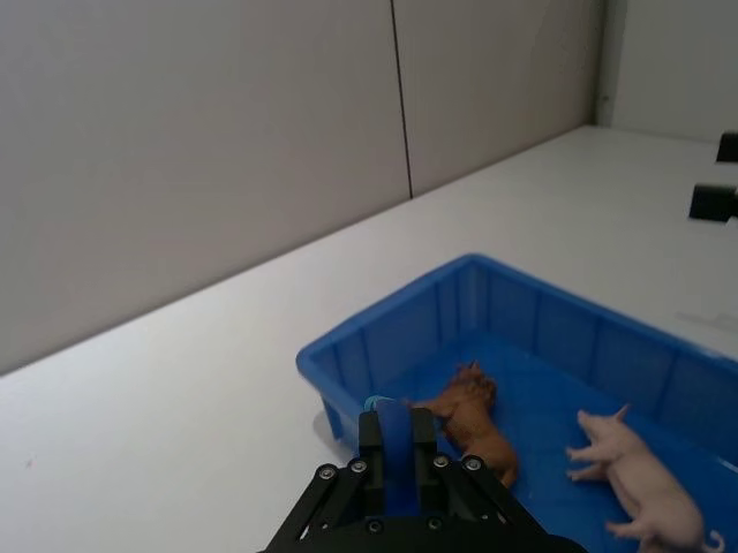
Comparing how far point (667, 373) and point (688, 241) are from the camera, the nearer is point (667, 373).
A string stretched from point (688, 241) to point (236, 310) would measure 47.5 centimetres.
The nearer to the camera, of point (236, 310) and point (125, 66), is point (125, 66).
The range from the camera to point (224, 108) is 45.1 centimetres.
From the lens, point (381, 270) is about 49.2 centimetres away.
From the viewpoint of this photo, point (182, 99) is 42.4 centimetres away.
